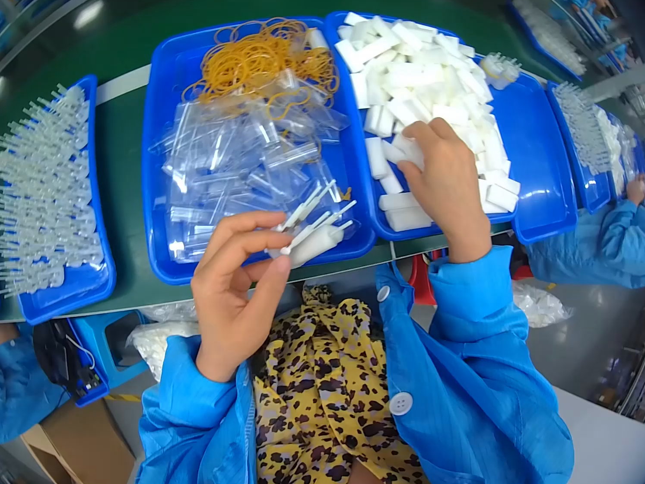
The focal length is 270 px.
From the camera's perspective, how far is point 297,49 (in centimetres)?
27.0

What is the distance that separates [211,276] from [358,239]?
0.538ft

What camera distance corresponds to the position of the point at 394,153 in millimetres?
298

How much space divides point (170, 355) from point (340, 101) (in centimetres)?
34.3

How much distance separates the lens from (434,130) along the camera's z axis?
239 mm

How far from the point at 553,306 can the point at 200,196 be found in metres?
1.11

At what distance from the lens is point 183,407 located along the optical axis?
7.69 inches

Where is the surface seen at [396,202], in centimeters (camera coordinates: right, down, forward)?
(8.3, -4.5, 28.8)

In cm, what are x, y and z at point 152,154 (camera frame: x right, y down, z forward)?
(-18.8, -9.8, 24.1)

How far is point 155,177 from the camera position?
0.795ft

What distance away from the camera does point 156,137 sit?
0.25 m

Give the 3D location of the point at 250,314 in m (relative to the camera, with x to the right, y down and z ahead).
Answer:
(-0.050, 0.050, 0.176)

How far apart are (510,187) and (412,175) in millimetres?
177

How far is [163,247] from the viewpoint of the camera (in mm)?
254

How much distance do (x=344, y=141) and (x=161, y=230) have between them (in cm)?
23.1

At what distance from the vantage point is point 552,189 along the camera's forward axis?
37.7 centimetres

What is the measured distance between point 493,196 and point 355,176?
198mm

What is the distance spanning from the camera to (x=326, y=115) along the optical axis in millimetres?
279
